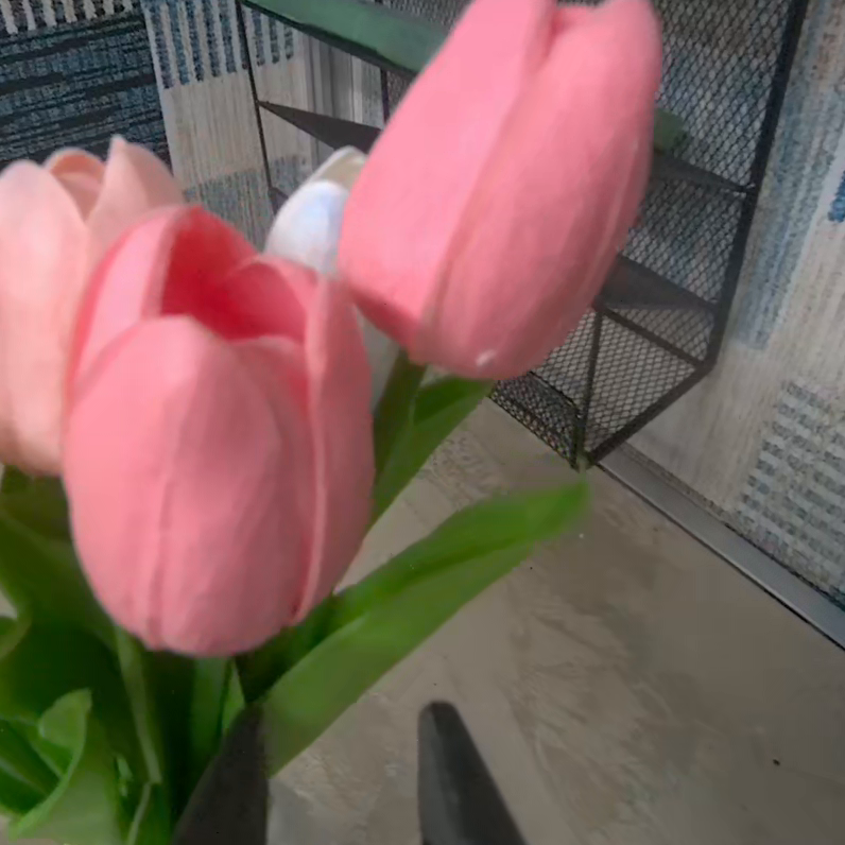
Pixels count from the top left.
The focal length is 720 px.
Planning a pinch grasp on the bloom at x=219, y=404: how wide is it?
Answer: 3.1 centimetres.
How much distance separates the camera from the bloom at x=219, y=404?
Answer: 6.3 centimetres.
